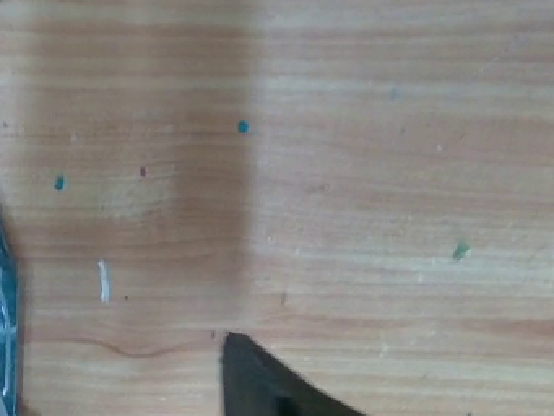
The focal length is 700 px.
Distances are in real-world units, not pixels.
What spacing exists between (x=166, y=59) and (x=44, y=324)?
7.6 cm

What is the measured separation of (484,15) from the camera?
0.174 m

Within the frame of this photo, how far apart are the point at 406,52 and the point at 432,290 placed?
6.3 cm

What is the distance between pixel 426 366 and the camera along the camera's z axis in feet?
0.677

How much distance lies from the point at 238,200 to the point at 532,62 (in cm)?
7.3

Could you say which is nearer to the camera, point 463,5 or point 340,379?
point 463,5

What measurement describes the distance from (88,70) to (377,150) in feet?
0.236

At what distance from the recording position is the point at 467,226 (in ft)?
0.632

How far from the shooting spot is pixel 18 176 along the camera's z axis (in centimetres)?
16.1

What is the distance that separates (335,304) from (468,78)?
64mm

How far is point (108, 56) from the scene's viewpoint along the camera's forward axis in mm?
157

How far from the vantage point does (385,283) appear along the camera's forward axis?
0.636ft

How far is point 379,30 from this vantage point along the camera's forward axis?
17.0cm

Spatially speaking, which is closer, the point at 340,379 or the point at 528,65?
the point at 528,65

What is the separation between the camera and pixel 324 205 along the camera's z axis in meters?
0.182

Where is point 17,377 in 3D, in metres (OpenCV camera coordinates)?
(-0.071, 0.047, 0.180)

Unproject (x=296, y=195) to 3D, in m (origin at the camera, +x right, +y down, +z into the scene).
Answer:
(0.004, -0.003, 0.179)

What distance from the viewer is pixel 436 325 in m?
0.202

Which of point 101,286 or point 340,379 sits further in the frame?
point 340,379

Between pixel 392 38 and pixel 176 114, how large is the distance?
0.168 ft

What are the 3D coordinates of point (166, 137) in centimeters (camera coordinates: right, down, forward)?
(-2.6, -1.7, 16.7)
